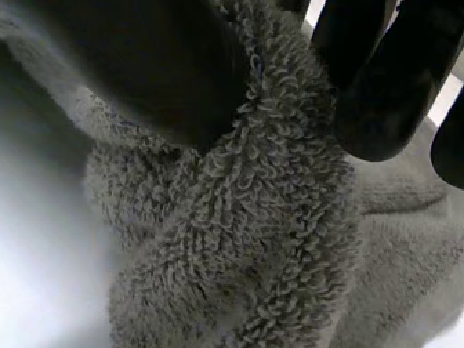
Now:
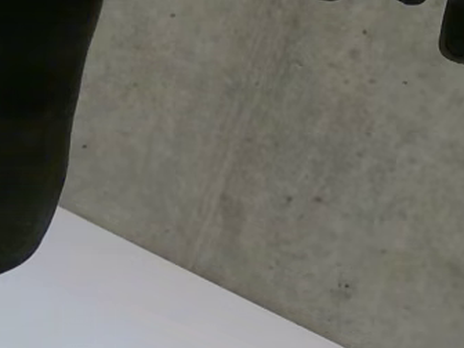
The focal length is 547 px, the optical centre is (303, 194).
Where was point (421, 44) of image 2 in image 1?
out of view
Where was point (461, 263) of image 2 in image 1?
out of view
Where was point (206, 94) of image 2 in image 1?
out of view
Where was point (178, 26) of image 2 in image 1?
out of view
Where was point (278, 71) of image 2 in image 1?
out of view
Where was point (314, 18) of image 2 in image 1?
out of view
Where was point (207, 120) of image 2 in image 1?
out of view
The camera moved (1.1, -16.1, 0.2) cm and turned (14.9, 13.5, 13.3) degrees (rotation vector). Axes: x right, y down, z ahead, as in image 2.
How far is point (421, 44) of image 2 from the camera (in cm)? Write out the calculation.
Match in image 1: out of view, so can't triangulate
Estimated depth ≈ 63.9 cm
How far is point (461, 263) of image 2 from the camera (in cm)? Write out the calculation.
Match in image 1: out of view, so can't triangulate
Estimated depth ≈ 66.1 cm
